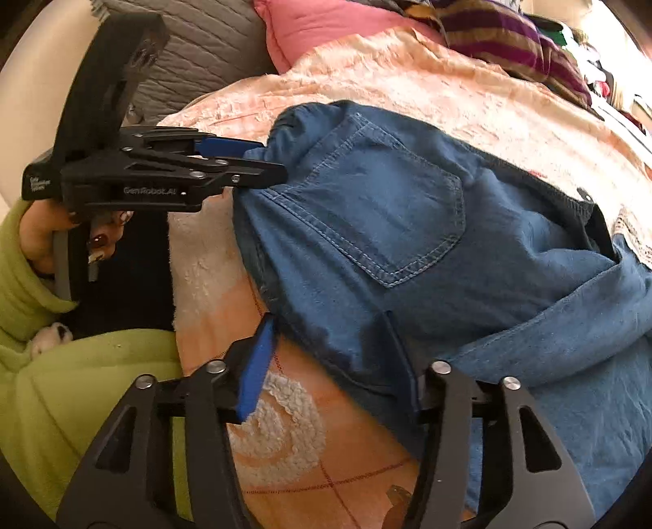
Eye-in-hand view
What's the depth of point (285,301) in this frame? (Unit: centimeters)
11.6 cm.
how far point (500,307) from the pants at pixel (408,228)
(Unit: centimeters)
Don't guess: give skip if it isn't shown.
6.7 cm.
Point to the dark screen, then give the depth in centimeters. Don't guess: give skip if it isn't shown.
skip
